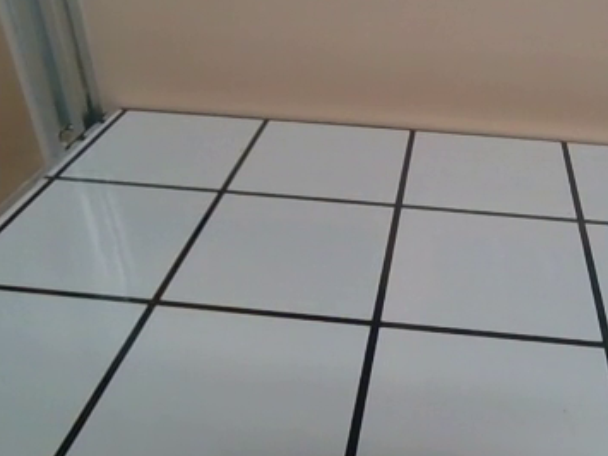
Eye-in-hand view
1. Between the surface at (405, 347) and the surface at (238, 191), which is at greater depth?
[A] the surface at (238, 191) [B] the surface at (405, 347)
A
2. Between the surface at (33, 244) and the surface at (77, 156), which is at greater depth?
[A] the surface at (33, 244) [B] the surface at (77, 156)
B
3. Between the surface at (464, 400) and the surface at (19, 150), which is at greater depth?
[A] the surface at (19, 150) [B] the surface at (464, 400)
A
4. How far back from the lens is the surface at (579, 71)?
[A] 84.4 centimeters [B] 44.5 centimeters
B
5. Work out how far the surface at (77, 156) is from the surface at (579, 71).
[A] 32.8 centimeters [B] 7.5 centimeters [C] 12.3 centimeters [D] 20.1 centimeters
A
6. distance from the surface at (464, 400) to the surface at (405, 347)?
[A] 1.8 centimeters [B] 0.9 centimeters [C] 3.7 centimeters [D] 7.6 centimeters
C
